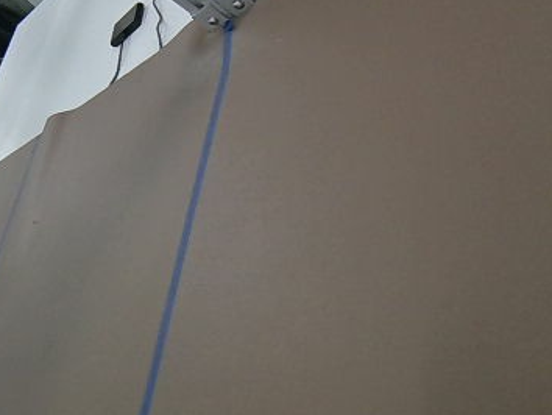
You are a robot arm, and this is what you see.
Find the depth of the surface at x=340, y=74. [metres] 0.454m
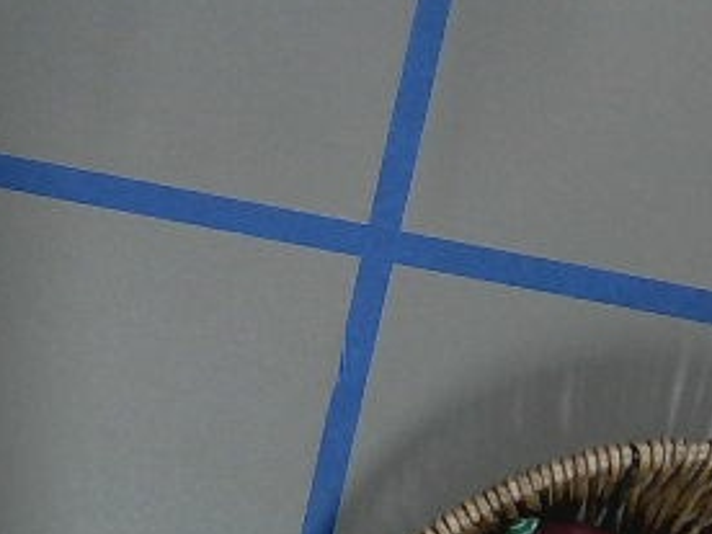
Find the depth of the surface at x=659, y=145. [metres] 0.382m
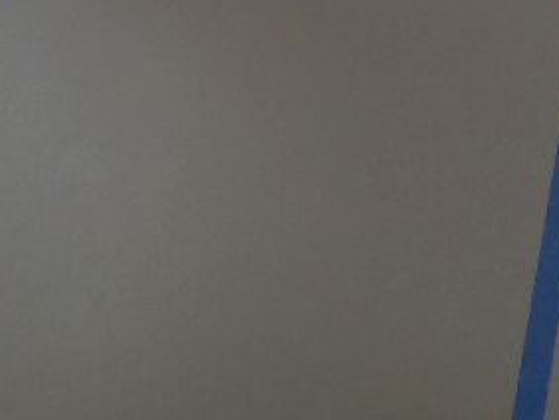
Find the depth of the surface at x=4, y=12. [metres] 0.565m
